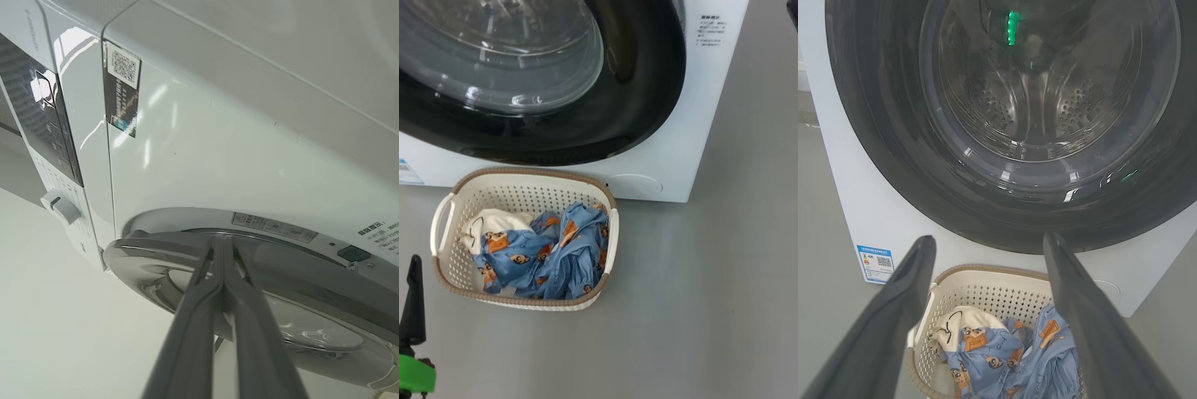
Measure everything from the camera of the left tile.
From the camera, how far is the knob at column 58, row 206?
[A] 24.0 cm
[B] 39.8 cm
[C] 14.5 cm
[B] 39.8 cm
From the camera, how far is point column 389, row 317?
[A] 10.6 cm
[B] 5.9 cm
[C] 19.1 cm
[C] 19.1 cm
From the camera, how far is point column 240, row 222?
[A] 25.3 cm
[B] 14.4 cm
[A] 25.3 cm
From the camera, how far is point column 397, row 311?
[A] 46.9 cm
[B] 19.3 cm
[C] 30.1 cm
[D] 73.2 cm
[B] 19.3 cm
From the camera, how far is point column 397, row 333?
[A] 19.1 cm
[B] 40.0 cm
[A] 19.1 cm
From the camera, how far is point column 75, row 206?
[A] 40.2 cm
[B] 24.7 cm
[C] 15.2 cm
[A] 40.2 cm
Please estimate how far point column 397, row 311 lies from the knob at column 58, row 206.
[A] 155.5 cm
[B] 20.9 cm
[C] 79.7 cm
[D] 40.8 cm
[D] 40.8 cm
